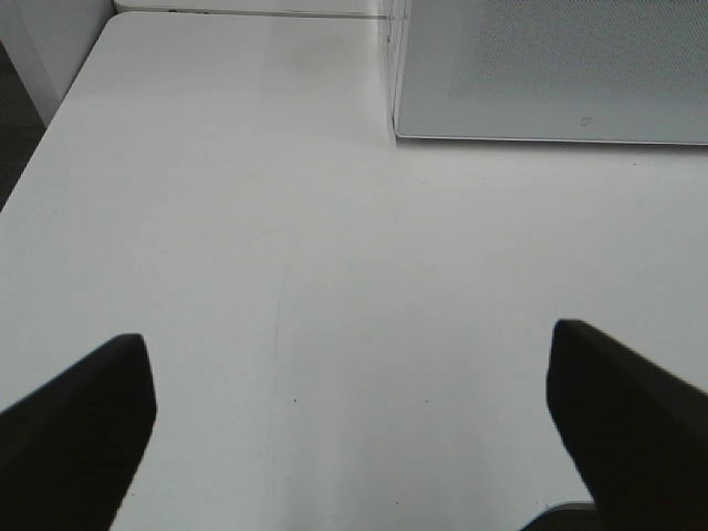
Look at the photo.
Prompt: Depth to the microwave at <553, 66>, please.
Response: approx. 18.7 in

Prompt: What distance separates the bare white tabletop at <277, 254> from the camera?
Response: approx. 18.1 in

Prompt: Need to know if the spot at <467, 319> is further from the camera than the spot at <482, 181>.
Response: no

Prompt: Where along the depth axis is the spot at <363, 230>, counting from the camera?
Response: approx. 18.8 in

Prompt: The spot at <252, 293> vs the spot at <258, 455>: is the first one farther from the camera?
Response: yes

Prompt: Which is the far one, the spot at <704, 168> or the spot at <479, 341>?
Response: the spot at <704, 168>

